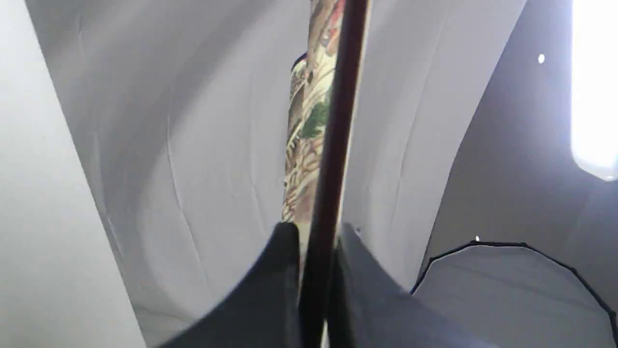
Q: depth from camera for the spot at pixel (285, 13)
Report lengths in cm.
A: I'd estimate 116 cm.
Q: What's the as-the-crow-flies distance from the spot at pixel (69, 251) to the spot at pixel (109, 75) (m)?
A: Straight line: 0.85 m.
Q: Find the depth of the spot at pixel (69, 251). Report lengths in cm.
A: Around 39 cm.
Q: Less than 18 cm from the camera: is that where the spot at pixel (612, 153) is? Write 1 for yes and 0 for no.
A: 0
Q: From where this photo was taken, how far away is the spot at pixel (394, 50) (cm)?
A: It's 128 cm away.
